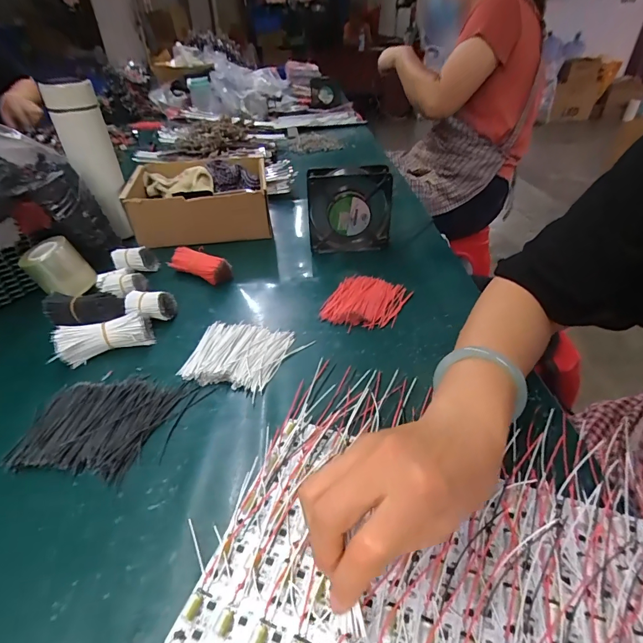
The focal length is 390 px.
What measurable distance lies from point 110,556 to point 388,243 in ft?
1.659

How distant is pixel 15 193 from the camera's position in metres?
0.450

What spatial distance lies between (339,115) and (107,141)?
1.031m

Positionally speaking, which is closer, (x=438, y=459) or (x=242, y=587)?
(x=438, y=459)

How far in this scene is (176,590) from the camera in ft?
0.809

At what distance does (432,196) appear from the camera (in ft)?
3.643

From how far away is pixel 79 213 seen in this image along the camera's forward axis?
0.523 m

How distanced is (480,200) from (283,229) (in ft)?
2.384

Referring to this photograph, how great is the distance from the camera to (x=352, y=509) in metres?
0.203

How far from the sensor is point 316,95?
5.544 feet

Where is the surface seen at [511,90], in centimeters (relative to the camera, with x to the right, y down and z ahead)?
(50.5, -61.5, 103.2)

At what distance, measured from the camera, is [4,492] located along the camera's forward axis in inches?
11.66

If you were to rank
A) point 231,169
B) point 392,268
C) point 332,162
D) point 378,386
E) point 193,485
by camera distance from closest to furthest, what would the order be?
point 193,485 → point 378,386 → point 392,268 → point 231,169 → point 332,162

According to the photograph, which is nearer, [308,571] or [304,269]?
[308,571]

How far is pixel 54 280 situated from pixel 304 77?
7.097 feet

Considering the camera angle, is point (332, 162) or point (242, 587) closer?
point (242, 587)

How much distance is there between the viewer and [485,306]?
1.221 ft

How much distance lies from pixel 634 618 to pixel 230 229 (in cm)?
60.2

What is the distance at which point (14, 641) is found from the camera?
228 mm

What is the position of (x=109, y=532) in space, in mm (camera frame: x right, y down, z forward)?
(-152, 151, 277)

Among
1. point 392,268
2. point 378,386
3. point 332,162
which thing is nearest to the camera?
point 378,386

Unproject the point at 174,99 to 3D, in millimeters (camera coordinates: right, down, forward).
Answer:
(-533, -801, 1400)

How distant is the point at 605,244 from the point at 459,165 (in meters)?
0.882
